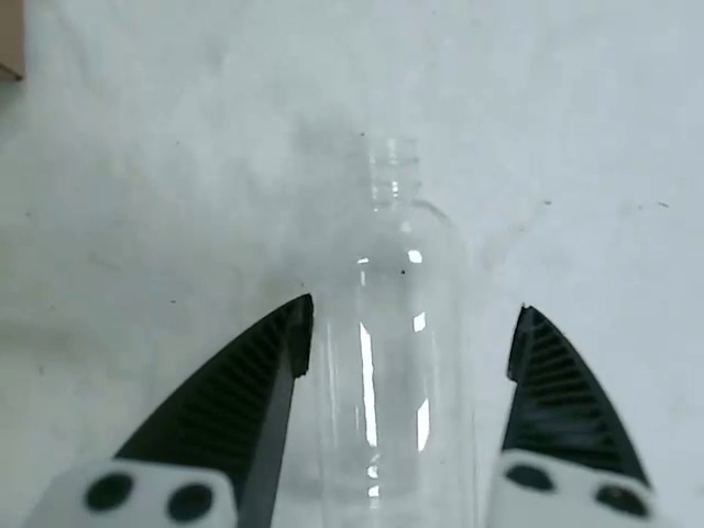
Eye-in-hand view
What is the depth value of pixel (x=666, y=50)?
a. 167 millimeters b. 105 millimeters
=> a. 167 millimeters
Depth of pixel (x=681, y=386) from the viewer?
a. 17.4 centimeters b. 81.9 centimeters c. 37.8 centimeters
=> a. 17.4 centimeters
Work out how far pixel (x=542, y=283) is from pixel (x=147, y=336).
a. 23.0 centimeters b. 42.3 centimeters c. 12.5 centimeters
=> c. 12.5 centimeters
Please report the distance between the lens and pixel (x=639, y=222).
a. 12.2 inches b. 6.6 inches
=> b. 6.6 inches
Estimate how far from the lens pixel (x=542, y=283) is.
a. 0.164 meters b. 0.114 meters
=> a. 0.164 meters
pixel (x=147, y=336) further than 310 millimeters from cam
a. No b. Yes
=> a. No
